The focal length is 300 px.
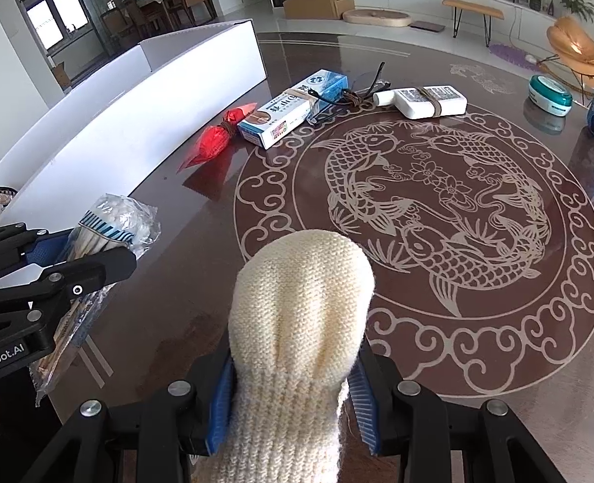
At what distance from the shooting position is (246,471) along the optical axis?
0.07 metres

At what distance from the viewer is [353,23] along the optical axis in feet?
6.94

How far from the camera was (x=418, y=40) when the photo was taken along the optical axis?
171.9 cm

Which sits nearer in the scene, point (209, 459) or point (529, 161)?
point (209, 459)

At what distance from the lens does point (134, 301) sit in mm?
225

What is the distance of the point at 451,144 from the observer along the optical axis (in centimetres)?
26.9

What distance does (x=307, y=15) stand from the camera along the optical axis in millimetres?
2332

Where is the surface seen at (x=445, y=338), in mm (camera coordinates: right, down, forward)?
(94, 60, 168)

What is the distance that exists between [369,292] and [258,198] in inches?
7.44

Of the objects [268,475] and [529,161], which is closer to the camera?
[268,475]

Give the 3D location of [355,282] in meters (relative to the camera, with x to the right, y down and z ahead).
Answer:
(0.018, 0.013, 0.091)

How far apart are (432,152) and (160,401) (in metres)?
0.29

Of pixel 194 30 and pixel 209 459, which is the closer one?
pixel 209 459

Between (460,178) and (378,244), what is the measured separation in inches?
4.27

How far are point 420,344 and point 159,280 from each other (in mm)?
205

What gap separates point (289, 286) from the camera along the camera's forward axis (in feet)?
0.30

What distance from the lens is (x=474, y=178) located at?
0.24 m

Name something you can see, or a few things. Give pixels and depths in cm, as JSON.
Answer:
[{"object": "cream knitted glove", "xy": [301, 333], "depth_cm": 8.5}]
